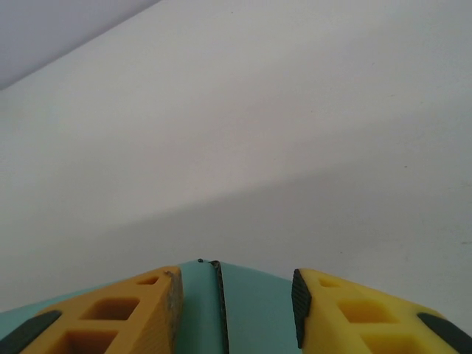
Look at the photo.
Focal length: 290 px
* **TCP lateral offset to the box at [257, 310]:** Right by 1 cm
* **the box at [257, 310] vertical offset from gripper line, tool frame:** Down by 8 cm
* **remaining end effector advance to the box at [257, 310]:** 6 cm
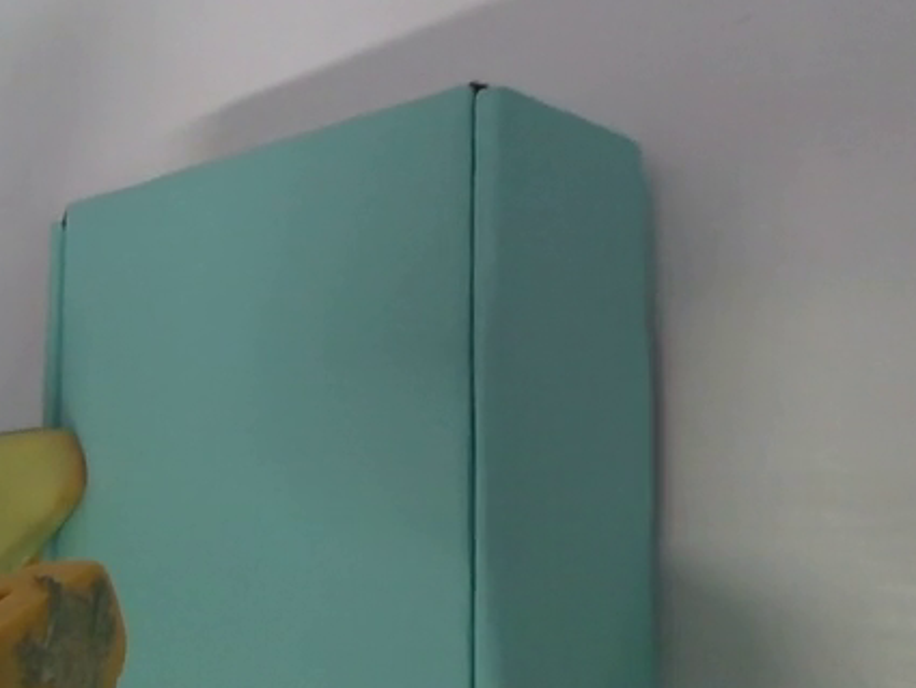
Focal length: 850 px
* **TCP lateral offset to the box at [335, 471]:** Left by 3 cm
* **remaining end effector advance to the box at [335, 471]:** 5 cm
